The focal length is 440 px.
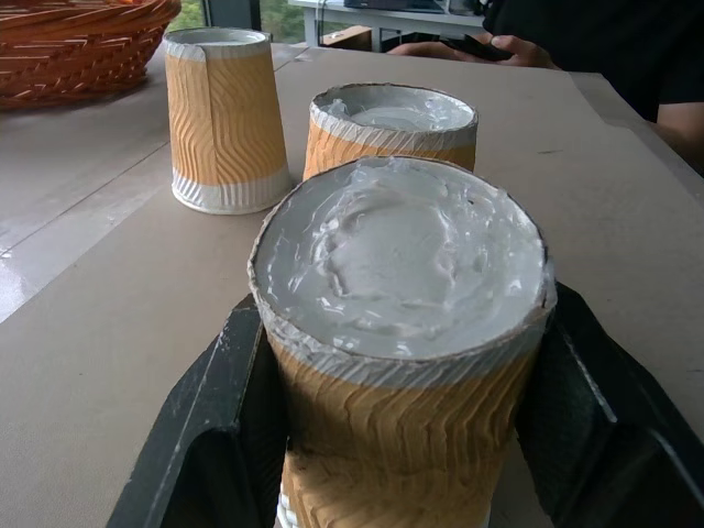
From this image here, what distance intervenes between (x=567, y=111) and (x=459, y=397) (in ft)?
1.448

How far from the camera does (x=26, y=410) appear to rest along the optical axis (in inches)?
5.42

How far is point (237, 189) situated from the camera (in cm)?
24.3

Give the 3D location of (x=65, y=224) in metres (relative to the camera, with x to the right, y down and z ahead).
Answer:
(-0.153, -0.022, 0.229)

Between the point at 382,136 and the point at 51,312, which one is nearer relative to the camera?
the point at 382,136

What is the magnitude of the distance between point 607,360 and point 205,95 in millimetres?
215

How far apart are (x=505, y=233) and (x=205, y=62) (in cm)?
19.0

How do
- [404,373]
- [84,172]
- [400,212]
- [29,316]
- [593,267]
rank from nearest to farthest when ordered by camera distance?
[404,373], [400,212], [29,316], [593,267], [84,172]

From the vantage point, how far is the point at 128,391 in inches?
5.73

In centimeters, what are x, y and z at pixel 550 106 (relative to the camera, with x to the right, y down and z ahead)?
(19.8, -16.0, 43.1)

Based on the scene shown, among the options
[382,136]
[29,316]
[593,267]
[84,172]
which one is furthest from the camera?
[84,172]

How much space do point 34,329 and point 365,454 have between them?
160mm

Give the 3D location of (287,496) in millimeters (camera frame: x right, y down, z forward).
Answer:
(-13, 48, 90)

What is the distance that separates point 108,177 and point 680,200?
36.9cm

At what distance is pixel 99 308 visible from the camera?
178 millimetres

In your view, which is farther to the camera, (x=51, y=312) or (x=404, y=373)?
(x=51, y=312)

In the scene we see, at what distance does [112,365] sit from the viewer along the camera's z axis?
154 mm

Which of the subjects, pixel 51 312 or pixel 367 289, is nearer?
pixel 367 289

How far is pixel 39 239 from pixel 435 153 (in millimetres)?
206

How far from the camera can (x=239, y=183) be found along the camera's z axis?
243mm

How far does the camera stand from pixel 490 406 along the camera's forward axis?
0.065 metres

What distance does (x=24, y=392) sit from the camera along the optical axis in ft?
0.470

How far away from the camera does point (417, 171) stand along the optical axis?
0.291 ft
